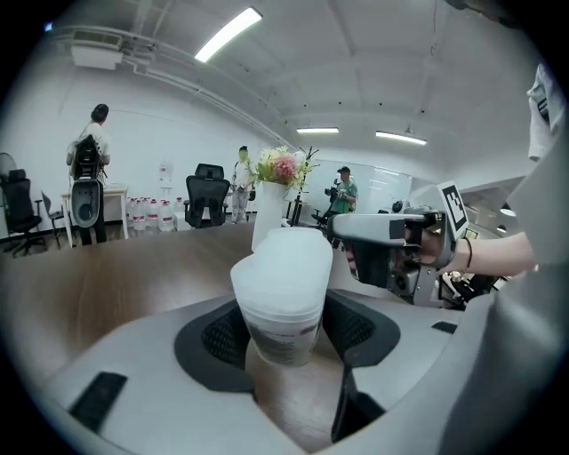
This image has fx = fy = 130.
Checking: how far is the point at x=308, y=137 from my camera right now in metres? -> 4.35
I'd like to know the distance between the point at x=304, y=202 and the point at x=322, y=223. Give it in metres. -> 1.06
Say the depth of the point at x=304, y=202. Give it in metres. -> 4.52
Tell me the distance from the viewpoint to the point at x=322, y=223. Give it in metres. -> 3.90
